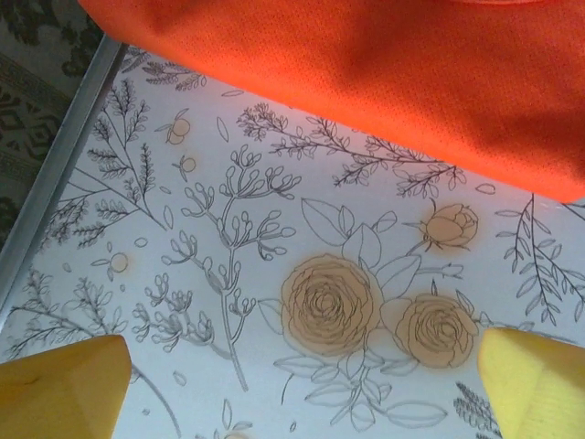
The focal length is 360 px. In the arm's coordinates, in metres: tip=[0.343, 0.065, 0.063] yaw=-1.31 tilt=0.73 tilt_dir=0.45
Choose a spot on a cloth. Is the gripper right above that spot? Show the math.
Cloth: pixel (472, 84)
Spot straight below the gripper: (322, 339)
Offset right in the picture ≈ 0.059 m
Offset up in the picture ≈ 0.087 m
Picture right, in the arm's axes = (cos(yaw), sin(yaw)) = (cos(-1.31), sin(-1.31)) = (0.258, -0.966)
Picture up, in the arm's axes = (-sin(yaw), cos(yaw)) = (0.966, 0.258)
Move = offset right × picture right + offset up × picture up = 0.059 × (0.258, -0.966) + 0.087 × (0.966, 0.258) = (0.099, -0.035) m
New position = tip + move = (0.343, 0.065) + (0.099, -0.035) = (0.442, 0.030) m
Length of the move = √(0.099² + (-0.035)²) = 0.105 m
Lined up (within 0.02 m)? 0.105 ≥ 0.02, so no
